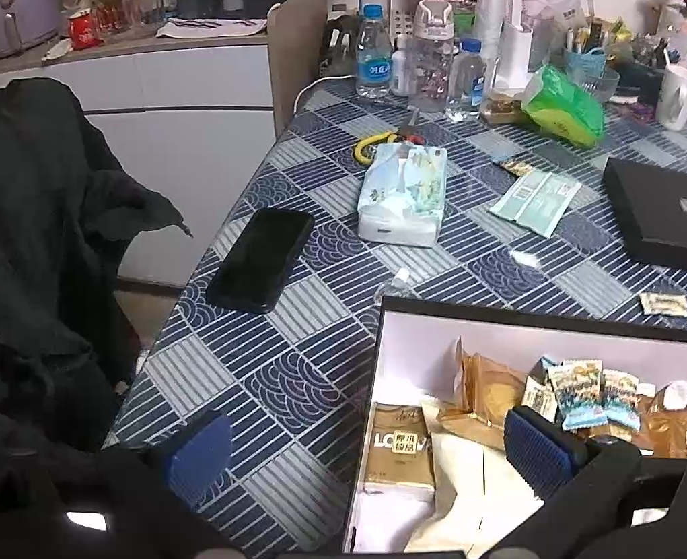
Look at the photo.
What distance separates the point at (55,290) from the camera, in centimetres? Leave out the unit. 49.5
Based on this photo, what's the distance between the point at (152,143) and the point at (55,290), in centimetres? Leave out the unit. 68.4
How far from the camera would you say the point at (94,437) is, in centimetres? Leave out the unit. 49.1
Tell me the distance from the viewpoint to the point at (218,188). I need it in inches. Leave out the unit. 45.0
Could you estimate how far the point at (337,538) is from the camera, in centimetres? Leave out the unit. 34.5
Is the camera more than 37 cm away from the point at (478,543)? no
